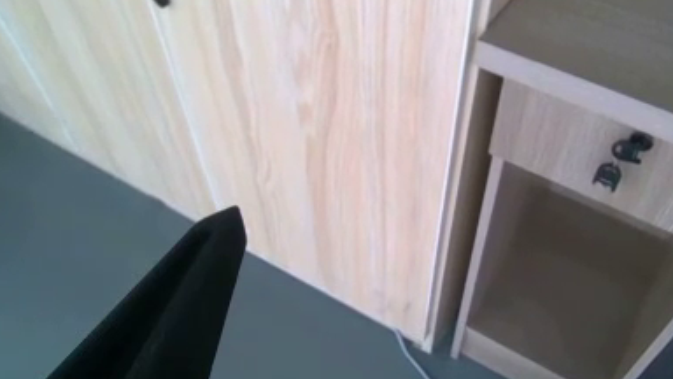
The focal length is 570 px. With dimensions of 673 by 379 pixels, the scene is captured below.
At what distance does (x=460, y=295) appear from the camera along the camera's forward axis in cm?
90.3

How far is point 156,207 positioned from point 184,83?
51.2cm

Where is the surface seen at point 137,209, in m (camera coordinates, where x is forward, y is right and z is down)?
(1.266, -0.408, 0.046)

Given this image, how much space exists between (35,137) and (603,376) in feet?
4.263

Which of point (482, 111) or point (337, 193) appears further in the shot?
point (337, 193)

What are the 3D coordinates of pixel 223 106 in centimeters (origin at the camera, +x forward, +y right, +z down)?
(79.8, -14.5, -10.7)

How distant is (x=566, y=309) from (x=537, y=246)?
0.134 metres

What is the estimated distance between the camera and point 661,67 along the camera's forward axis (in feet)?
1.638

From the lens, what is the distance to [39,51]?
100.0cm

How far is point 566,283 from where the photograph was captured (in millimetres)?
952

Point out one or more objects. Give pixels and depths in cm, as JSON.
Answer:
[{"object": "grey floor", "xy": [27, 185], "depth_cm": 133.1}]

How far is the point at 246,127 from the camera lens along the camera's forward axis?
0.797 meters

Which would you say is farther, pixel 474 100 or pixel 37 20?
pixel 37 20

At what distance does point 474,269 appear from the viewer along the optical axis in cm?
77.4

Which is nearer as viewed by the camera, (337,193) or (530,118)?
(530,118)

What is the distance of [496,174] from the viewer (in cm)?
63.8

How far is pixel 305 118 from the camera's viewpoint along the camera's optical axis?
2.354ft

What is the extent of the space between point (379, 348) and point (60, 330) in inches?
22.45
